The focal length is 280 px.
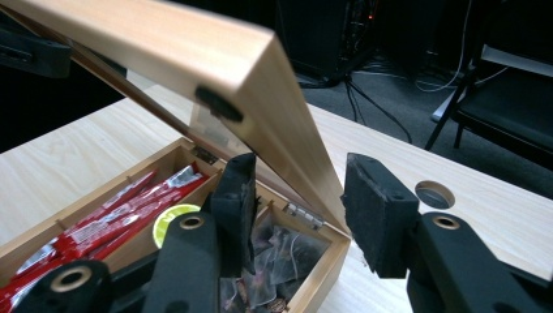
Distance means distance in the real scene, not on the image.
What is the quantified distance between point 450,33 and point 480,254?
2.169 metres

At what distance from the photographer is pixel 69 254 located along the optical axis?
22.5 centimetres

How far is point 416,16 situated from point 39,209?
6.166ft

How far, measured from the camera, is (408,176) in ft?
1.315

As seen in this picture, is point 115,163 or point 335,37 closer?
point 115,163

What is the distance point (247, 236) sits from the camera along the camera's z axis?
0.249 ft

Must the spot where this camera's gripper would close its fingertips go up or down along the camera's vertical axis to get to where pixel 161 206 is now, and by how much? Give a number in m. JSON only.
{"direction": "down", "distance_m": 0.039}

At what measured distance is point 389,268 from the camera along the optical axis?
0.249 feet

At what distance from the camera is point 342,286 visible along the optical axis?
0.941 feet

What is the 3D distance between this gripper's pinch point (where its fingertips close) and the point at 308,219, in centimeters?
15.6

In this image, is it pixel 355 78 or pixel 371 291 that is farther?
pixel 355 78

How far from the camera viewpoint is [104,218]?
25.5 centimetres

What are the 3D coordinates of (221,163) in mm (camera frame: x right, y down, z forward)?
(-60, 7, 311)

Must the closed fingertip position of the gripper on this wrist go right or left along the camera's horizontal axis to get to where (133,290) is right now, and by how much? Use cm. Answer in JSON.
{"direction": "left", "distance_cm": 3.9}

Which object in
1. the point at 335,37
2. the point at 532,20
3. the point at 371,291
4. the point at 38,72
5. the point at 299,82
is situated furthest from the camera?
the point at 299,82

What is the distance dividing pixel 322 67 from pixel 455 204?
1557 mm

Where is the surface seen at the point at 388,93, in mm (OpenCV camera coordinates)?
(714, -406, 1787)

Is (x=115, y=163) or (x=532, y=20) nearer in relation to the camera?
(x=115, y=163)

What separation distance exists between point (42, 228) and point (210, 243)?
274 millimetres

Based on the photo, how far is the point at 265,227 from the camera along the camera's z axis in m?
0.268

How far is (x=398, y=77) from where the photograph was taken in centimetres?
193.8

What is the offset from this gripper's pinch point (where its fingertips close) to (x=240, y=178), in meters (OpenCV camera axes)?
(-0.019, -0.002, -0.030)

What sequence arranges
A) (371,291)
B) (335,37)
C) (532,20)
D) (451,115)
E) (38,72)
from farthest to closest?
(335,37), (451,115), (532,20), (371,291), (38,72)

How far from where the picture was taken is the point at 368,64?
2.077m

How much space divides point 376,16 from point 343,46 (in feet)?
1.501

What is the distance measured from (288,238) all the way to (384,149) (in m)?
0.263

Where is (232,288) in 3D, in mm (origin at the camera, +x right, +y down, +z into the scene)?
(-34, 105, 226)
